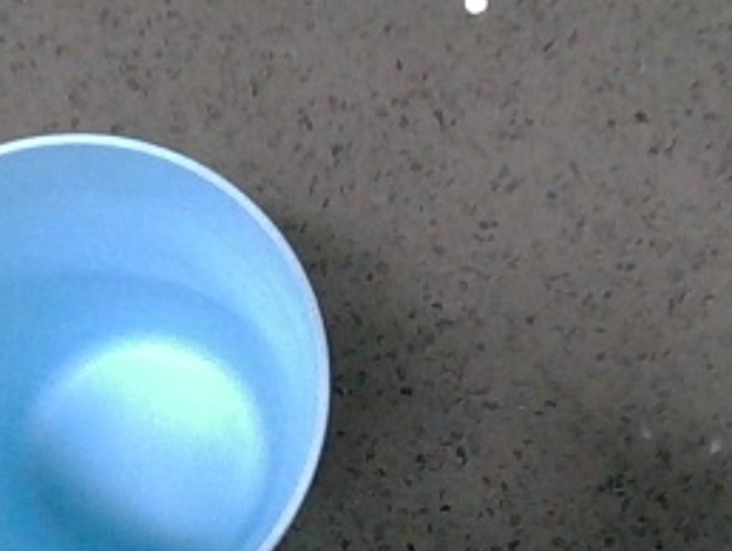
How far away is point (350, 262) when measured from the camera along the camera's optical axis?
9.90 inches

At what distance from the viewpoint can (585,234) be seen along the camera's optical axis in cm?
25.7

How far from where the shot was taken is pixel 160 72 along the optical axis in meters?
0.263

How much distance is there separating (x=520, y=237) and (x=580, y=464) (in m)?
0.052

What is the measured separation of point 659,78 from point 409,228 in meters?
0.072

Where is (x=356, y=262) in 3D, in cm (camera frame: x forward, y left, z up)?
(25.2, 0.2, 0.3)

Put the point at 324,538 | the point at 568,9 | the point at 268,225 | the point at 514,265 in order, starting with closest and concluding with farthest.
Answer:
the point at 268,225 → the point at 324,538 → the point at 514,265 → the point at 568,9

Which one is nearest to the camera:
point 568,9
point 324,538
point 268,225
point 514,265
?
point 268,225

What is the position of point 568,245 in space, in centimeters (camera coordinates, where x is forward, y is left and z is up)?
(25.6, -4.6, 0.7)

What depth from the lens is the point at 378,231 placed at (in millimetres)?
254

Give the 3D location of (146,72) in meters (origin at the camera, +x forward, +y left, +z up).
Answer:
(0.263, 0.051, 0.047)

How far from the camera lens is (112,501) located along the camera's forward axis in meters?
0.231

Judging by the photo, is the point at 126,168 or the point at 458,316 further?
the point at 458,316

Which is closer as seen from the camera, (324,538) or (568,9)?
(324,538)

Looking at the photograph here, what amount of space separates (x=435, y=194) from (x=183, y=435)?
7.8 centimetres

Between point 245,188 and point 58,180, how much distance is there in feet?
0.265

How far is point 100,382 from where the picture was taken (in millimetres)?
237

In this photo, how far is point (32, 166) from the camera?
173 mm

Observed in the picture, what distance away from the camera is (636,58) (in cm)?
27.2

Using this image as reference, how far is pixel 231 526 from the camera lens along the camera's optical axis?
23.0 cm

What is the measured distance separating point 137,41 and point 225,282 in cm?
8.8

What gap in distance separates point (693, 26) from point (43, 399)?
0.573 ft

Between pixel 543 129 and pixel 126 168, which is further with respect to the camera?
pixel 543 129
